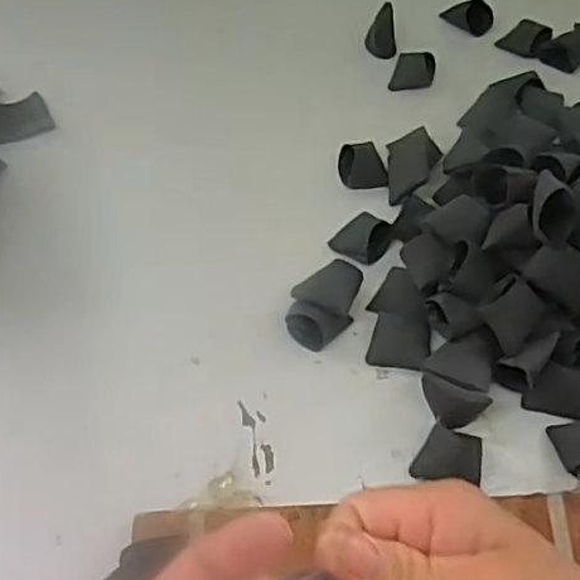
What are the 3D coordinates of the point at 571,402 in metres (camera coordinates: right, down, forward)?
(0.178, 0.071, 0.456)

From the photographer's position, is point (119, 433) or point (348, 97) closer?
point (119, 433)

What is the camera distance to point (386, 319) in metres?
0.49

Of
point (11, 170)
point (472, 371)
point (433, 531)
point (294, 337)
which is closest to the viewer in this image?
point (433, 531)

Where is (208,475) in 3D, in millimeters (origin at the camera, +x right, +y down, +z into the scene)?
(-50, 114, 456)

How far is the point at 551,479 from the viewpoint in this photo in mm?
435

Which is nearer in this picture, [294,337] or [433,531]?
[433,531]

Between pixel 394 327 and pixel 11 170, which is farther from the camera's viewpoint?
pixel 11 170

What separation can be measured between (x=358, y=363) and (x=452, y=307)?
75mm

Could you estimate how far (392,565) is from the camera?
22.6 centimetres

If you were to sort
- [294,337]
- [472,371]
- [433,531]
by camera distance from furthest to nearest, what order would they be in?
[294,337] → [472,371] → [433,531]

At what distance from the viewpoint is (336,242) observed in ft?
1.77

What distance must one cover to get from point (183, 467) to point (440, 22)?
1.532 feet

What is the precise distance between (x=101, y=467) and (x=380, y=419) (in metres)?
0.18

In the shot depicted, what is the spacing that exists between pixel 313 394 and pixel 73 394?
0.518ft

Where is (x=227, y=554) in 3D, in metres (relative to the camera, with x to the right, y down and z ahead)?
(-0.021, 0.087, 0.244)

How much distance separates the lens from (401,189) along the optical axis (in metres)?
0.55

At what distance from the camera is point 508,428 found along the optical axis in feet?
1.53

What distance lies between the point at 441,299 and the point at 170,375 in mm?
187

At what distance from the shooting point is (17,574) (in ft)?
1.42

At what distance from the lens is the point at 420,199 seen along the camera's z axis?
55.1 centimetres

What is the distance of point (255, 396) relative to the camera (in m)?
0.49

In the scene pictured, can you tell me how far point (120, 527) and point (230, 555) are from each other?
219 mm
